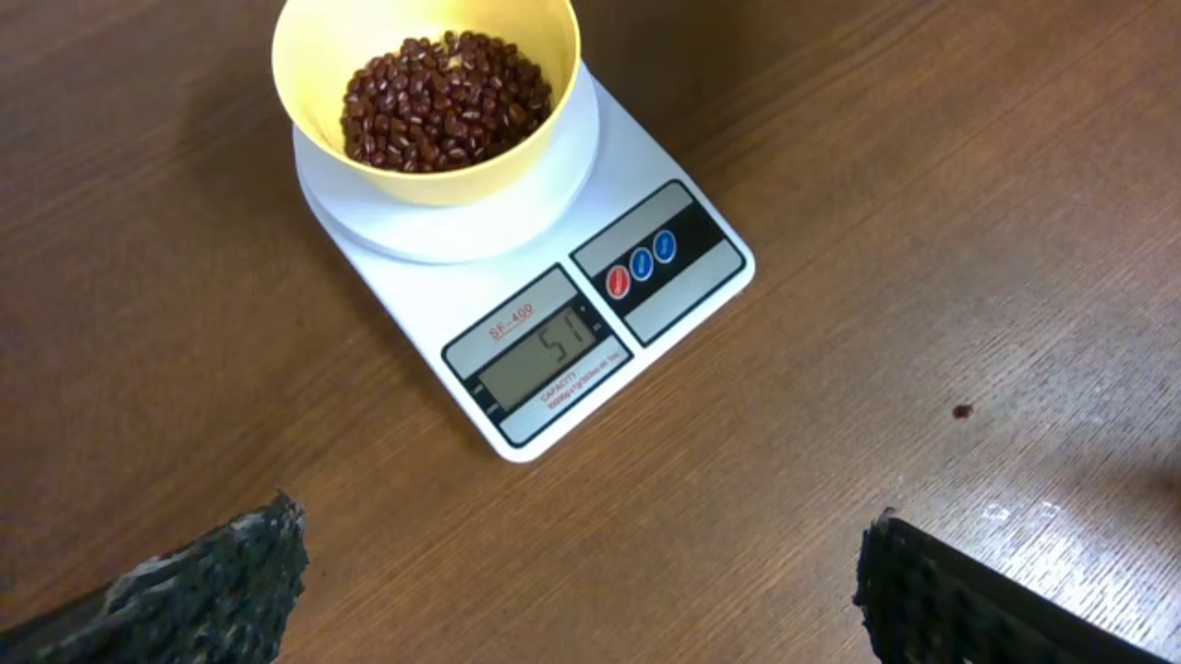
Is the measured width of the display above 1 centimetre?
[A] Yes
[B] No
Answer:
[A]
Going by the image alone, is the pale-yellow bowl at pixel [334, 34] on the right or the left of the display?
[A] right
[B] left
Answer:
[B]
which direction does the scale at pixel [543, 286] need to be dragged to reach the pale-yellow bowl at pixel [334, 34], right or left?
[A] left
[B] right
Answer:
[A]
